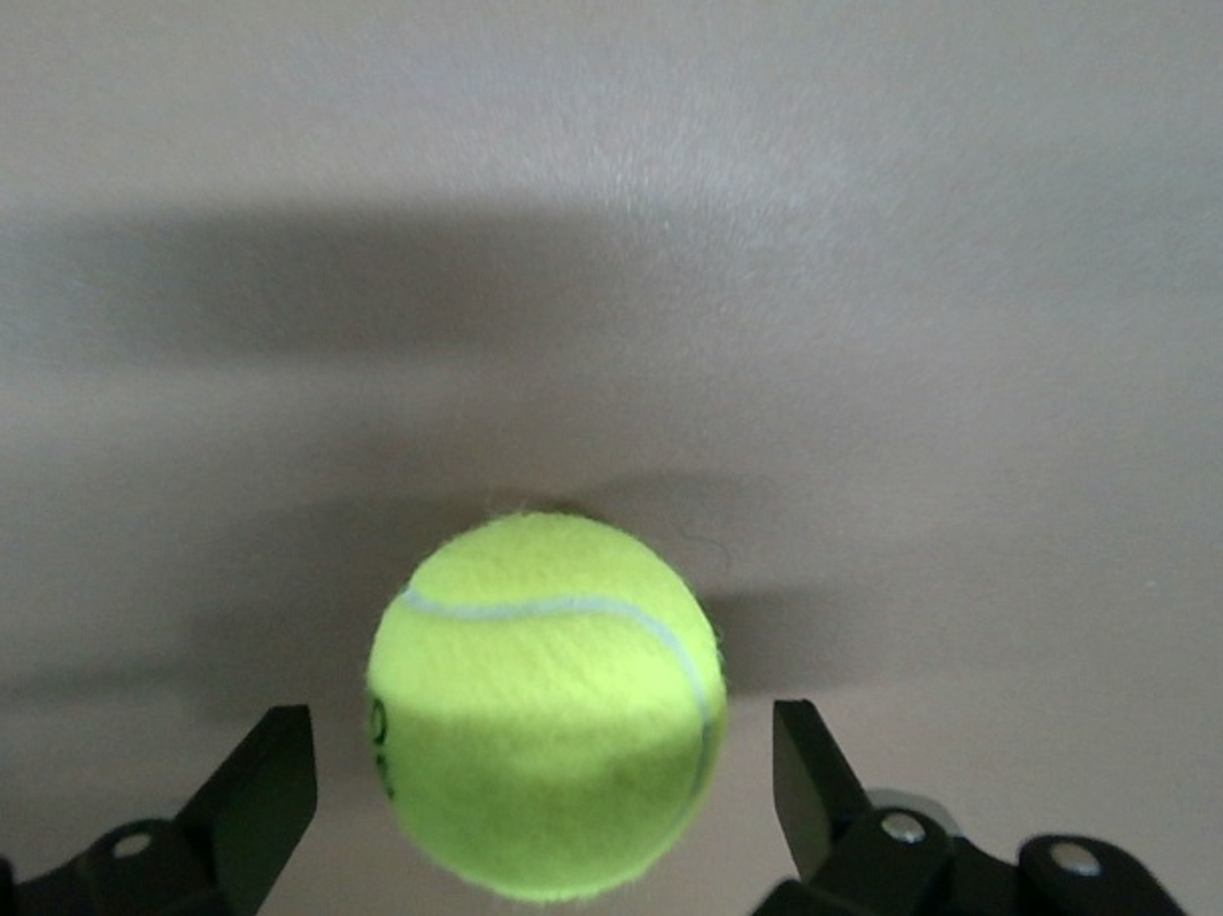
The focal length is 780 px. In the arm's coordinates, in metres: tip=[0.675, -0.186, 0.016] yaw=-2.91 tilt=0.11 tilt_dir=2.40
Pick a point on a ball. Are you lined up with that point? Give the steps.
Ball: at (547, 689)
Spot straight below the gripper: (544, 719)
Error right in the image: about 0.002 m
Error up in the image: about 0.028 m
Image right, in the arm's axes = (cos(yaw), sin(yaw)) = (cos(-2.91), sin(-2.91)) = (-0.973, -0.230)
Image up, in the arm's axes = (-sin(yaw), cos(yaw)) = (0.230, -0.973)
Move = error right * image right + error up * image up = 0.002 * (-0.973, -0.230) + 0.028 * (0.230, -0.973) = (0.004, -0.028) m
Goal = tip + move = (0.675, -0.186) + (0.004, -0.028) = (0.679, -0.214) m
Distance to move = sqrt(0.004^2 + (-0.028)^2) = 0.028 m
Lined up (within 0.02 m)? 0.028 >= 0.02, so no
